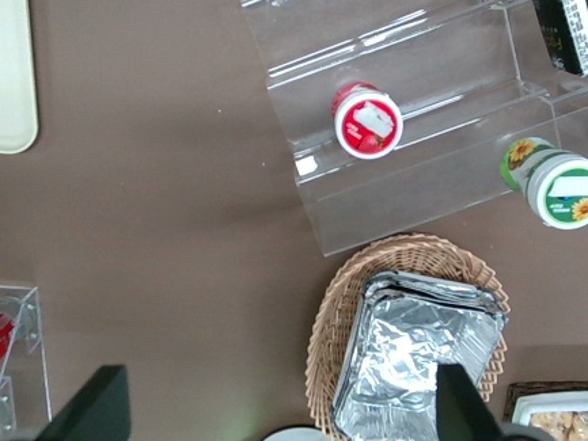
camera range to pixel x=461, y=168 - 50.3 centimetres
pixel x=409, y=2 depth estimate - 53.4 centimetres
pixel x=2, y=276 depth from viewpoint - 65.3 centimetres
